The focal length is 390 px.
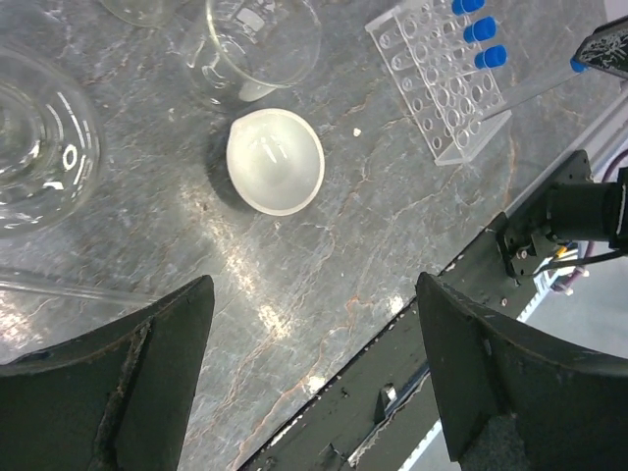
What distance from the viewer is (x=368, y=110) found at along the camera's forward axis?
30.0cm

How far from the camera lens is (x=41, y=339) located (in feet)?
0.640

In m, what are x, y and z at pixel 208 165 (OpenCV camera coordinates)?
(-0.068, -0.044, 0.236)

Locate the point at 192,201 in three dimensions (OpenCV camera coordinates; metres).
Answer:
(-0.077, -0.021, 0.233)

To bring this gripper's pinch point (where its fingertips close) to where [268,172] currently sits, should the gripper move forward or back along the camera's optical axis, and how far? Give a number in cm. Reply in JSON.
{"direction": "forward", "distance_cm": 9.4}

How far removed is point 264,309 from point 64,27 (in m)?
0.194

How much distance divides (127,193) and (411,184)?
220 millimetres

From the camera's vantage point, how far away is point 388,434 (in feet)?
1.058

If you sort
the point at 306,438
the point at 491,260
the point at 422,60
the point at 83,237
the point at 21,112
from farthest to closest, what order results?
the point at 491,260, the point at 422,60, the point at 306,438, the point at 83,237, the point at 21,112

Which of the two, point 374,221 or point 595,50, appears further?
point 374,221

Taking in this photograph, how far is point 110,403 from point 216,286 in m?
0.169

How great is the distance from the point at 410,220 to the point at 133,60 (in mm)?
233

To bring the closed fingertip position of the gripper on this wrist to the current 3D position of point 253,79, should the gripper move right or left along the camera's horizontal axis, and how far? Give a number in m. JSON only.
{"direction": "left", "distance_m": 0.029}

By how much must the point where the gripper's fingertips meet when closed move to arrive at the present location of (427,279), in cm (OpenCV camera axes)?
(4.1, -0.3, -0.9)

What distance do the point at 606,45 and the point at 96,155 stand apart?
0.259 m

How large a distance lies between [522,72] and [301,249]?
1.073 feet

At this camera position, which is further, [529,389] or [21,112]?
[21,112]

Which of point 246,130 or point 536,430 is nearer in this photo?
point 536,430

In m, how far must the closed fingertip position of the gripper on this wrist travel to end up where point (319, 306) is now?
0.140

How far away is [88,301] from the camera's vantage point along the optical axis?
206mm

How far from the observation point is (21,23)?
0.185 m

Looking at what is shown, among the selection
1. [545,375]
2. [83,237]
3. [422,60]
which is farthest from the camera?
[422,60]

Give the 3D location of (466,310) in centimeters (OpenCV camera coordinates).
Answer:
(4.0, 2.0, 10.5)

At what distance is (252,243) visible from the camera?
254mm

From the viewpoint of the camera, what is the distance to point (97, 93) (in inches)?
8.00

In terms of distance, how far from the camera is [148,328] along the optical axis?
3.70 inches

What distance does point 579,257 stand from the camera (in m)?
0.454
